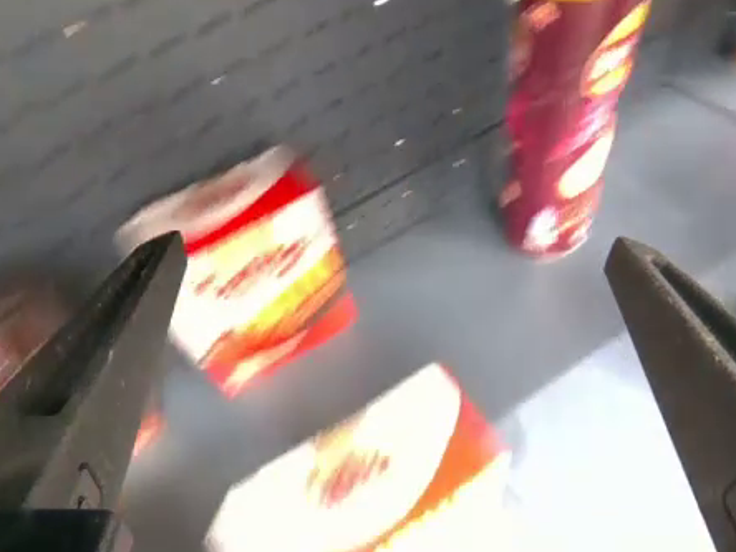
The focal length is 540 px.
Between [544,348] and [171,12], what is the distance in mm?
296

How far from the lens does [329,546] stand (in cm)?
18.0

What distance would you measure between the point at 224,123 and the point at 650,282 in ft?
0.831

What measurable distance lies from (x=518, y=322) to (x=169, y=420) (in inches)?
9.94

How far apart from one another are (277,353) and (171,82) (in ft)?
0.617

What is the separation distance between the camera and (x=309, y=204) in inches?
11.99

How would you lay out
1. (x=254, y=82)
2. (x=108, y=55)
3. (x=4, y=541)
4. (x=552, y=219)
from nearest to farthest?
(x=4, y=541) < (x=108, y=55) < (x=254, y=82) < (x=552, y=219)

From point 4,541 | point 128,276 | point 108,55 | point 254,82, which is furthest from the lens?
point 254,82

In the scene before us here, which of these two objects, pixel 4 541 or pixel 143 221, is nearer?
pixel 4 541

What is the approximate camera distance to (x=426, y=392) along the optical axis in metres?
0.214

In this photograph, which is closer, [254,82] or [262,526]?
[262,526]

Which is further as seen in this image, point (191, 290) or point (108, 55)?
point (191, 290)

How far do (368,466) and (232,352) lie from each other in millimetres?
179

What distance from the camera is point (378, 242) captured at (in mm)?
439

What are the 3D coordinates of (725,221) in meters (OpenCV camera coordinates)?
(0.271, -0.041, 0.416)

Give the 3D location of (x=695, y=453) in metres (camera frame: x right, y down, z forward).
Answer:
(0.055, 0.030, 0.091)

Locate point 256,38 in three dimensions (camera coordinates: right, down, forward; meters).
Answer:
(-0.058, -0.122, 0.280)

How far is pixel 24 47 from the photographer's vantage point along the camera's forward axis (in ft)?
0.737

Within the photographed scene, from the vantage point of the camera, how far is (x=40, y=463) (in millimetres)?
67

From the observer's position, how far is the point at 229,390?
38.0cm

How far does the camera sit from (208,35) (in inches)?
10.44

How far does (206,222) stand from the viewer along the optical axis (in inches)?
11.31

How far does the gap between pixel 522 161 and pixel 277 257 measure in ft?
0.541
